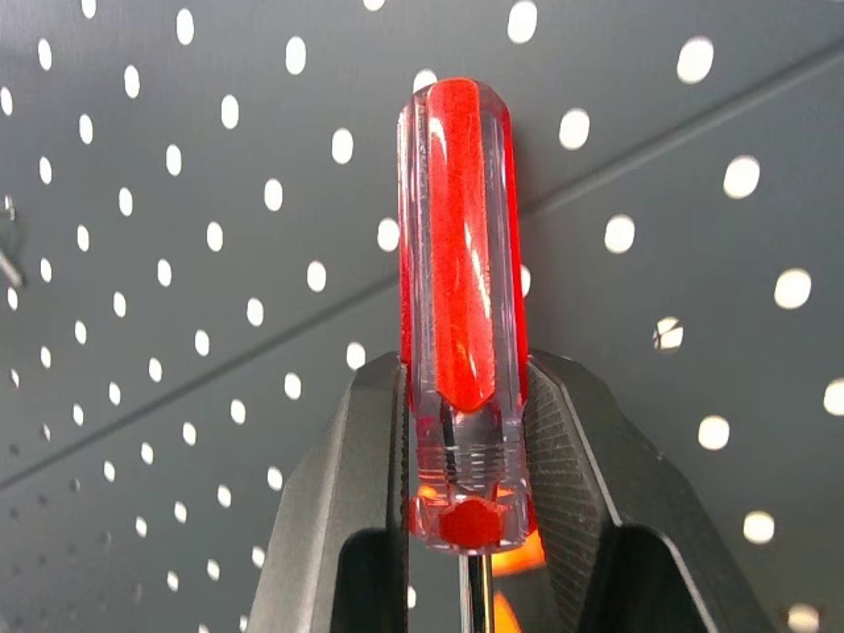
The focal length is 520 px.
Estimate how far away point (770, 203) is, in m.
0.098
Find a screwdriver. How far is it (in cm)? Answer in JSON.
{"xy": [464, 339], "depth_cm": 9.0}
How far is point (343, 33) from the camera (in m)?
0.118
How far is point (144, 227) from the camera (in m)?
0.153
